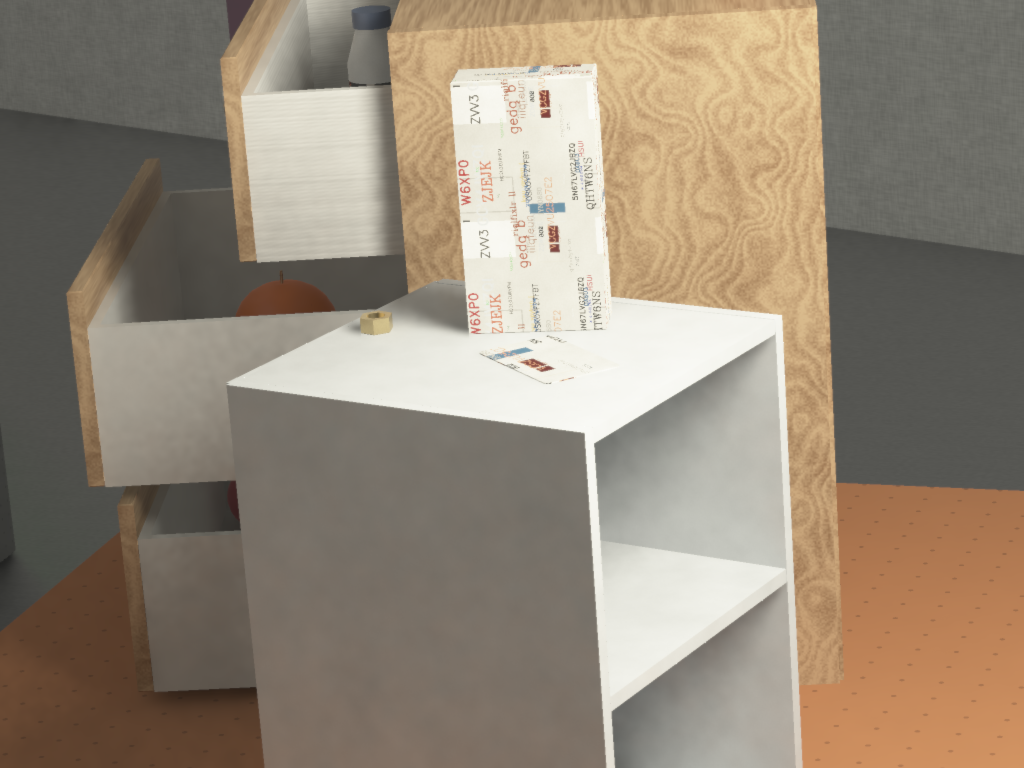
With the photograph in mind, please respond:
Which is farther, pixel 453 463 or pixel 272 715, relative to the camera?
pixel 272 715

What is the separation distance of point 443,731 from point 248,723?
1.371 ft

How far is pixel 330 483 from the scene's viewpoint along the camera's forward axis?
2.024 m

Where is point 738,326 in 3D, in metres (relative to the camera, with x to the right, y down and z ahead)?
(0.144, -0.037, 2.090)

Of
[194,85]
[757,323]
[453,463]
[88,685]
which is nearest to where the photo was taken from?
[453,463]

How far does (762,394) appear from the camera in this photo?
6.955ft

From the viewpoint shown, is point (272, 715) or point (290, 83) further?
point (290, 83)

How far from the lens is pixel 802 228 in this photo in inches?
91.03

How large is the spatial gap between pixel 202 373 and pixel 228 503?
398mm

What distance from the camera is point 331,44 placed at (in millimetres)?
2697

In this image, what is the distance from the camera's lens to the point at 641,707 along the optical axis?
224.8 cm

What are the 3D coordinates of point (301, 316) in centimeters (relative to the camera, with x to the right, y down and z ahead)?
(-15.2, -4.9, 236.6)

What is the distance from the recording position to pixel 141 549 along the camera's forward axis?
7.961ft

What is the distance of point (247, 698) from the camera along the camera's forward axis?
2.467 meters

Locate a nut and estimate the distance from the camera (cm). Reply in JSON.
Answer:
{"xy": [376, 322], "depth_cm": 212.5}

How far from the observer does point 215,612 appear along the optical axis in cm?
244.0

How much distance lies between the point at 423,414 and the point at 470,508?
0.063 meters

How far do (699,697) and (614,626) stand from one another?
0.547ft
